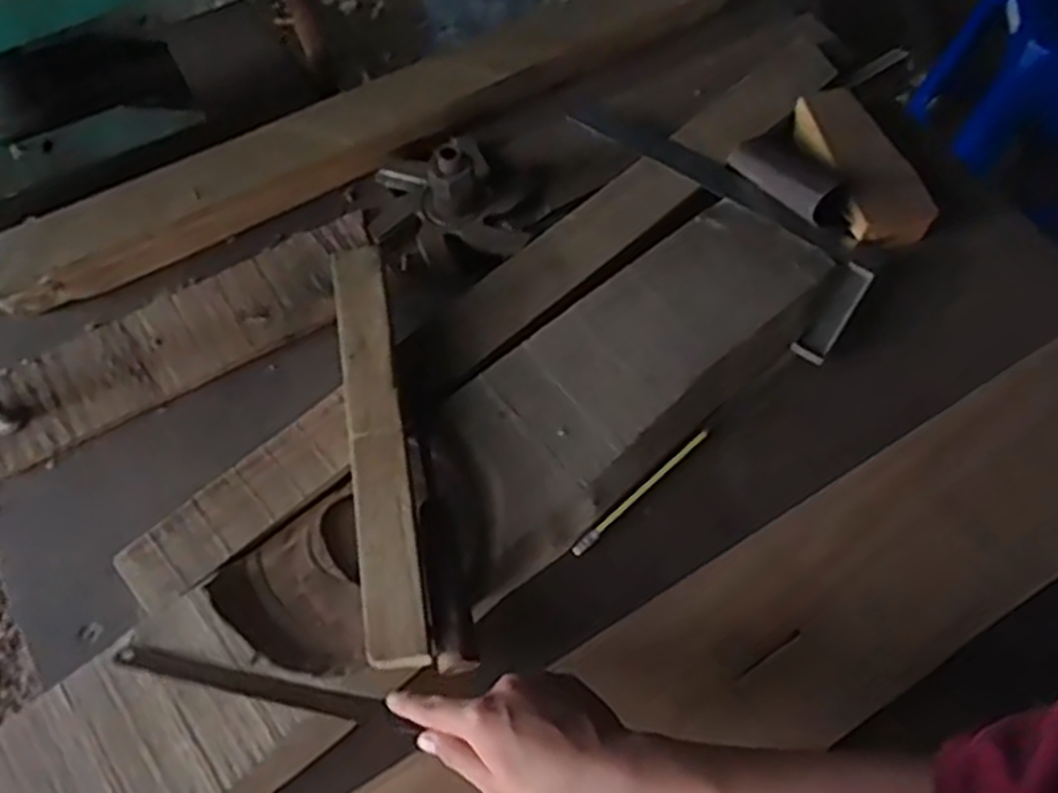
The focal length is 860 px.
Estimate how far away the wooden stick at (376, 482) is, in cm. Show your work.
Opposite edges: (362, 247), (400, 669)
Physical size parallel to the image plane ≈ 29.3 cm
Apparent size = √((400 − 362)² + (669 − 247)²) = 424 px
Depth = focal length × physical size ÷ apparent size = 860 × 29.3 ÷ 424 = 59.4 cm
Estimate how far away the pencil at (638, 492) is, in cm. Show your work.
Opposite edges: (573, 555), (708, 429)
Physical size parallel to the image plane ≈ 13.4 cm
Apparent size = √((708 − 573)² + (555 − 429)²) = 185 px
Depth = focal length × physical size ÷ apparent size = 860 × 13.4 ÷ 185 = 62.3 cm
